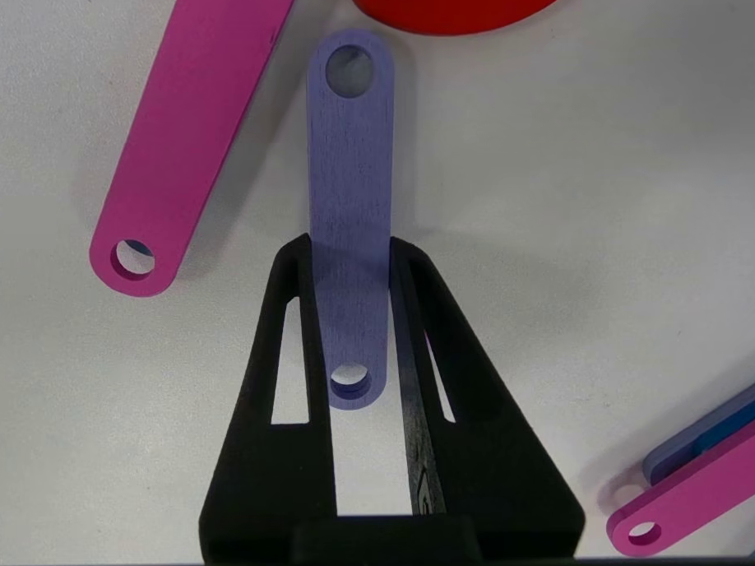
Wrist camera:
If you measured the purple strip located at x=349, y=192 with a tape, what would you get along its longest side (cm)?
8.5
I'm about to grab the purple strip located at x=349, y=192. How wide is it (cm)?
1.7
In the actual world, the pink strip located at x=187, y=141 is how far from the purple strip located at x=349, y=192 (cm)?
3.5
